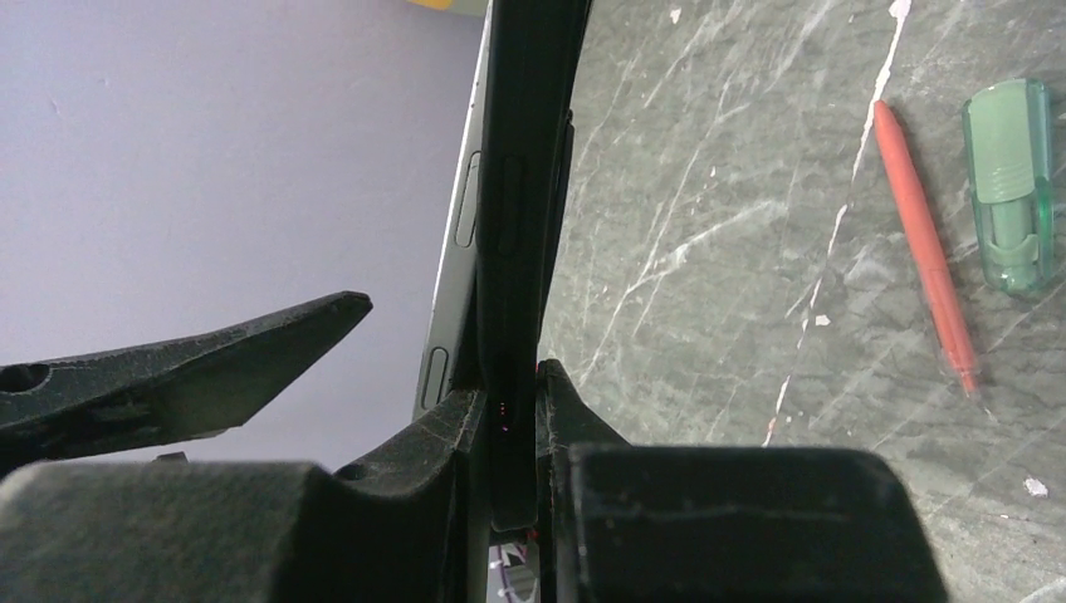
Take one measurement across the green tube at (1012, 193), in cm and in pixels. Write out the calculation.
Physical span ≈ 8.6 cm
Edge pixels: (1004, 81), (1020, 293)
Span in pixels = √((1020 − 1004)² + (293 − 81)²) = 213 px
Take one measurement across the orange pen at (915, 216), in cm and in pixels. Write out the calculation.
Physical span ≈ 14.4 cm
Edge pixels: (879, 100), (971, 393)
Span in pixels = √((971 − 879)² + (393 − 100)²) = 307 px
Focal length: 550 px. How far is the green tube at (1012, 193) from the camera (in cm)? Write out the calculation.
Depth = focal length × physical span ÷ span in pixels = 550 × 8.6 ÷ 213 = 22.2 cm
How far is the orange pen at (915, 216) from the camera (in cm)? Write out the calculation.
Depth = focal length × physical span ÷ span in pixels = 550 × 14.4 ÷ 307 = 25.8 cm
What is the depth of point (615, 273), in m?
0.47
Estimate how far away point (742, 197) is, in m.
0.35
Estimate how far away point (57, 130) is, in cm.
53.2
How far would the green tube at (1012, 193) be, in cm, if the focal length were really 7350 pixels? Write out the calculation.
Depth = focal length × physical span ÷ span in pixels = 7350 × 8.6 ÷ 213 = 296.8 cm
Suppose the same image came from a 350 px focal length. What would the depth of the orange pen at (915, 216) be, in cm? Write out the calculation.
Depth = focal length × physical span ÷ span in pixels = 350 × 14.4 ÷ 307 = 16.4 cm
